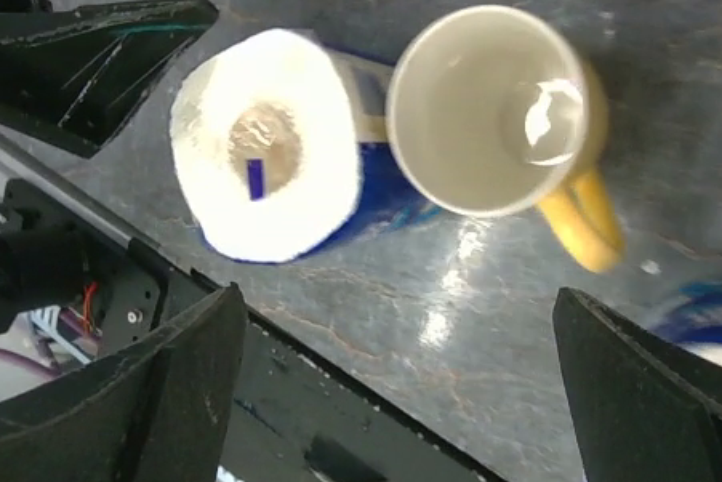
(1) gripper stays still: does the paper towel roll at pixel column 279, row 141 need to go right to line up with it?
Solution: Yes.
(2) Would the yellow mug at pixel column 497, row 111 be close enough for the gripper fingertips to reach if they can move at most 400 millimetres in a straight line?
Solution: Yes.
